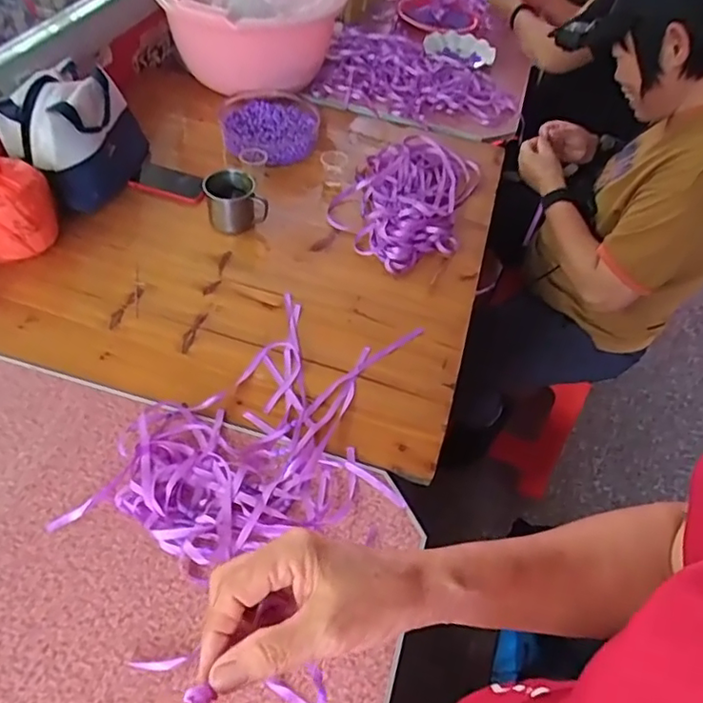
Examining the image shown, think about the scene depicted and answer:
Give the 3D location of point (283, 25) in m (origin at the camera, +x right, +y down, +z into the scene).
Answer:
(-0.131, -0.626, 1.131)

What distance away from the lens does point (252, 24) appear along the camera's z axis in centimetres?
111.3

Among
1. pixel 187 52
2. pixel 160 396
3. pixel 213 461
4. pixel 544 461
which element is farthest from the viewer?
pixel 544 461

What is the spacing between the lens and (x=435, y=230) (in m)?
0.995

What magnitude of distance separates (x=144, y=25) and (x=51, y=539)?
114.6 centimetres

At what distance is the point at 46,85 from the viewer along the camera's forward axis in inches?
37.06

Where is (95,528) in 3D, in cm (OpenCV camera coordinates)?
(-29.1, 20.1, 66.7)

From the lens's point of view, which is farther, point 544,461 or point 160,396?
point 544,461

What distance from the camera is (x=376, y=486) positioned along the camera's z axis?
2.369 feet

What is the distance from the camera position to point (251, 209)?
3.200ft

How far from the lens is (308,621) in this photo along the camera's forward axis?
11.83 inches

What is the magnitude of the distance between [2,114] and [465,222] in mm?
769

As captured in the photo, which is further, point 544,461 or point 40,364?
point 544,461

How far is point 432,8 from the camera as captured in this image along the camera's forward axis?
1.669 meters

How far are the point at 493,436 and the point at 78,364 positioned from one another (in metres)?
0.951

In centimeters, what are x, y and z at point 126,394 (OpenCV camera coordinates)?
(-30.0, 5.8, 78.2)

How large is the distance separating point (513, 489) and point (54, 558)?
110.1 centimetres

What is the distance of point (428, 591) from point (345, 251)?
756 millimetres

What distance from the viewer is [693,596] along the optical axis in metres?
0.231

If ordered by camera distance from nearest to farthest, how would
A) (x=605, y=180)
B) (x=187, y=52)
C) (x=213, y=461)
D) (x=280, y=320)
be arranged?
1. (x=213, y=461)
2. (x=280, y=320)
3. (x=605, y=180)
4. (x=187, y=52)

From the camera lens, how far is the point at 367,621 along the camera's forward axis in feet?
1.005

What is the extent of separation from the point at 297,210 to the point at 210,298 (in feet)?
0.834

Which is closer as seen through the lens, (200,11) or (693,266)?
(693,266)
